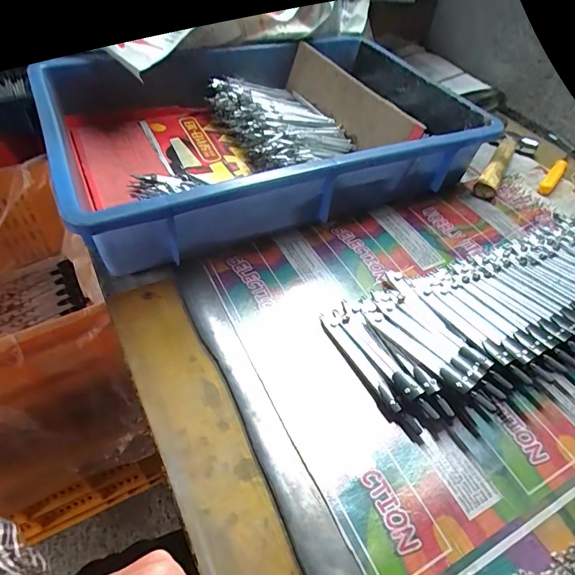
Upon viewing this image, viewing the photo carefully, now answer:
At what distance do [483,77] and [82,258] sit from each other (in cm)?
66.8

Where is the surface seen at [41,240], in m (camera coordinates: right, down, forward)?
(-0.444, -0.084, 0.728)

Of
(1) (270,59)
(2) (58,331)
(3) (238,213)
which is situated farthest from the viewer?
(1) (270,59)

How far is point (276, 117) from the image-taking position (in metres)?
0.441

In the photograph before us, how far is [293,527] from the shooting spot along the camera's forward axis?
232 millimetres

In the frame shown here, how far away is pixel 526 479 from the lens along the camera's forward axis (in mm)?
264

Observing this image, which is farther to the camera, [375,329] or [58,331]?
[58,331]

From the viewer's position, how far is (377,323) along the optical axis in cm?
32.0

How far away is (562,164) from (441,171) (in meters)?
0.192

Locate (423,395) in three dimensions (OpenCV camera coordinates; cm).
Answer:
(9.3, 7.4, 27.5)

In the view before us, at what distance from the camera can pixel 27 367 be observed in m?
0.479

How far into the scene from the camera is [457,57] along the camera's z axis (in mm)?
651

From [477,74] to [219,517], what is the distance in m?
0.698

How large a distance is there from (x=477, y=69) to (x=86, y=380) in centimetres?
73.2

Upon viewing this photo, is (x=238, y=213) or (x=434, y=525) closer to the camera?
(x=434, y=525)

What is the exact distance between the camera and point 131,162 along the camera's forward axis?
1.617 ft

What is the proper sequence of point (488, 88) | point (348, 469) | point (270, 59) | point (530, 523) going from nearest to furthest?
point (530, 523), point (348, 469), point (270, 59), point (488, 88)

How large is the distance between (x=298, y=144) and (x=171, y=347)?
0.798 feet

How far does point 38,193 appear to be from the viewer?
65.4 centimetres

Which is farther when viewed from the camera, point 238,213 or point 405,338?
point 238,213

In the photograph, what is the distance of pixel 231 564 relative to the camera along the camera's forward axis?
0.728 ft

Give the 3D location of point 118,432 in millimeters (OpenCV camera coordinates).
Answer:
(-255, 218, 608)

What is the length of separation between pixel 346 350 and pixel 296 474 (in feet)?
0.334
